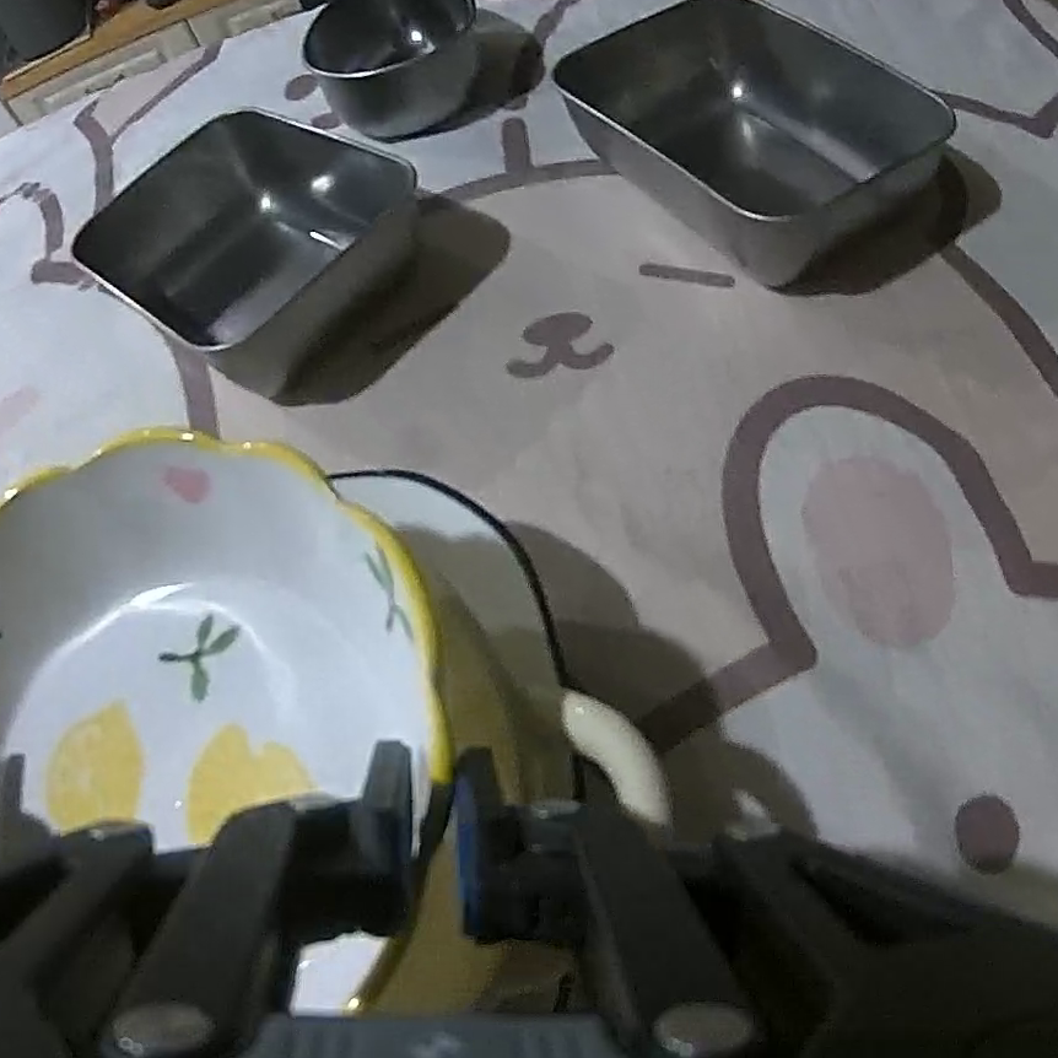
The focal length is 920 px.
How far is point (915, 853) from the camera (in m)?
0.198
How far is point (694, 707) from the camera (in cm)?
23.3
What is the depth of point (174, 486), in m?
0.192
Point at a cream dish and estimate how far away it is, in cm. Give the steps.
Position in the image: (613, 750)
Opposite edges: (567, 690), (672, 820)
Span in the image = √((672 - 567)² + (820 - 690)²) = 167 px
Physical span ≈ 3.1 cm
Depth = focal length × physical span / span in the image = 920 × 3.1 / 167 = 17.1 cm
